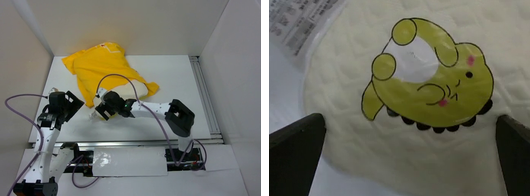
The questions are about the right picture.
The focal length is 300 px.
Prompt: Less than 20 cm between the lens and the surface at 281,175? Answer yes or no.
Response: yes

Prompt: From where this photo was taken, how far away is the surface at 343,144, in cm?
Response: Roughly 15.3 cm from the viewpoint.

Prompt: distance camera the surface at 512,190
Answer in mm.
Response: 121 mm from the camera.

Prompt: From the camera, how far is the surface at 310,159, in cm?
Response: Roughly 13.6 cm.

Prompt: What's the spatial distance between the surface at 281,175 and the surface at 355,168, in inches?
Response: It's about 2.0 in.

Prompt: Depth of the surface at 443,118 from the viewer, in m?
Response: Approximately 0.141 m.

